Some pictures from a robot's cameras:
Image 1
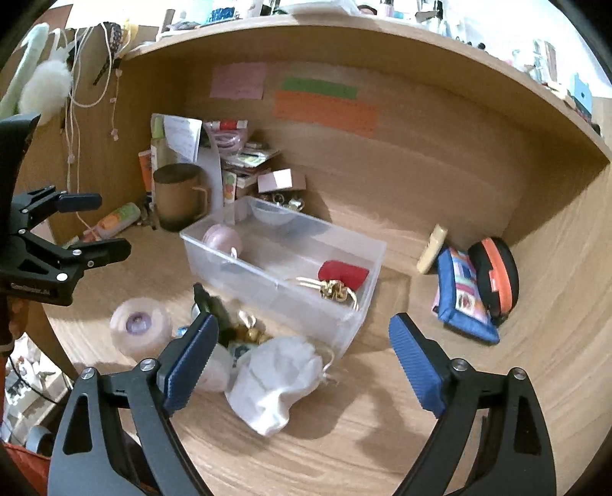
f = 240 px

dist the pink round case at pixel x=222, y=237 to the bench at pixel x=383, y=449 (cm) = 33.9
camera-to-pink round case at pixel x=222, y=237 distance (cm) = 32.5
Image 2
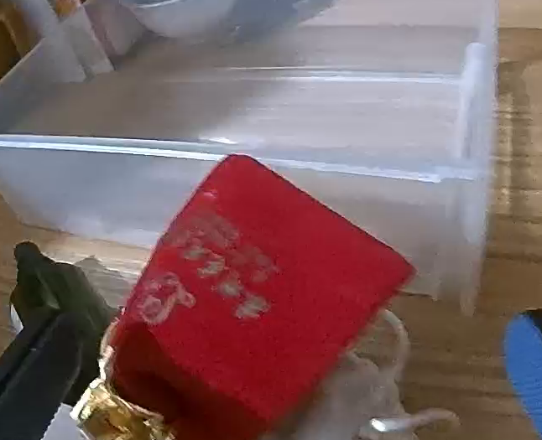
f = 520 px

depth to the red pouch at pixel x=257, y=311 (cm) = 11.5
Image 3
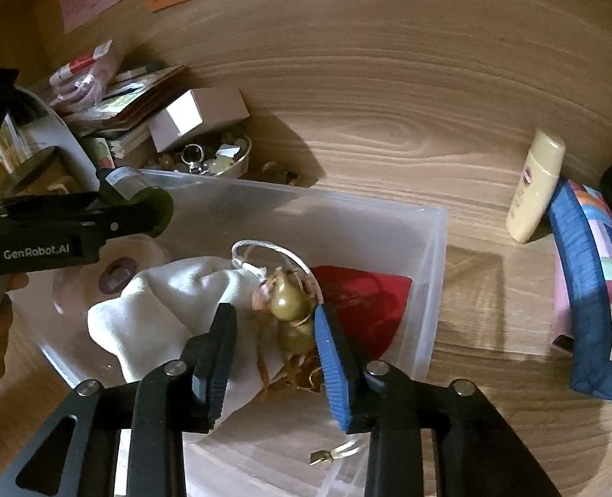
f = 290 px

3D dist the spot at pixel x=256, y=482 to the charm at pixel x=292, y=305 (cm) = 10.7
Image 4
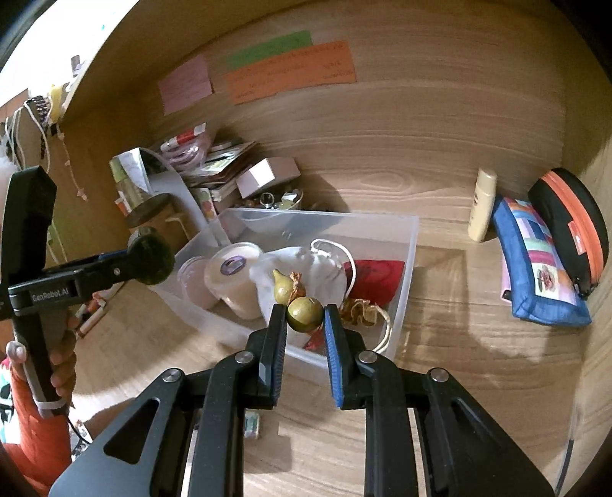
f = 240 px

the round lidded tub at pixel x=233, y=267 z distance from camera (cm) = 23.5
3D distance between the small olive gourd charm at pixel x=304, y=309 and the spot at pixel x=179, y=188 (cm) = 31.3
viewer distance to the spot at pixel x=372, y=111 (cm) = 26.7
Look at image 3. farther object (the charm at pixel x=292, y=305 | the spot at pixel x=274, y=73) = spot at pixel x=274, y=73
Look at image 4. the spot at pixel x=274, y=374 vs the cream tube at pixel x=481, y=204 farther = cream tube at pixel x=481, y=204
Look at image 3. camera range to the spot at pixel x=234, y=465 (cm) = 12.9
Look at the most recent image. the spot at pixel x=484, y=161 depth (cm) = 23.5
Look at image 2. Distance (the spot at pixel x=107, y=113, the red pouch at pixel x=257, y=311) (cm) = 27.1
